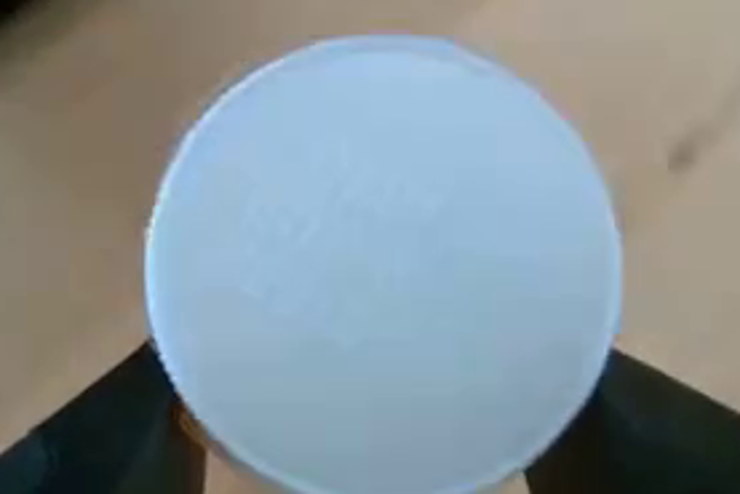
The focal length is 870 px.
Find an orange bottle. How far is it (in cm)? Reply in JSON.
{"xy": [388, 273], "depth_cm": 8.1}
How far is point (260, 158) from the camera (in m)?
0.08
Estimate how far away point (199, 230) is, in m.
0.08
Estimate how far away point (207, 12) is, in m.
0.15
